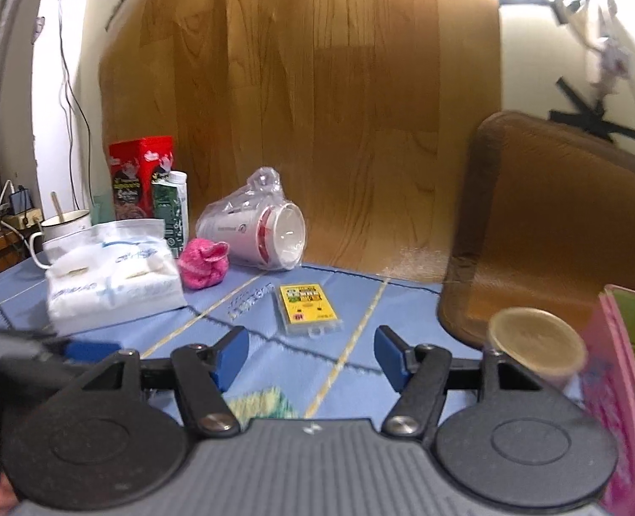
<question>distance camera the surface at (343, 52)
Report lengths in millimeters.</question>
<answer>approximately 378 mm</answer>
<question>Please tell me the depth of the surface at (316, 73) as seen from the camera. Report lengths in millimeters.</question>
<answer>approximately 405 mm</answer>
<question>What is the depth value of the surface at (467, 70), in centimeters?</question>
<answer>approximately 33.3 cm</answer>
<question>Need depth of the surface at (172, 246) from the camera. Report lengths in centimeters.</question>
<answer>approximately 44.3 cm</answer>
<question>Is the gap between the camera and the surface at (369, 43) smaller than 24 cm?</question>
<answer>no</answer>
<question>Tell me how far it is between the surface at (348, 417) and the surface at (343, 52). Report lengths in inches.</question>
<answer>approximately 17.5 in</answer>
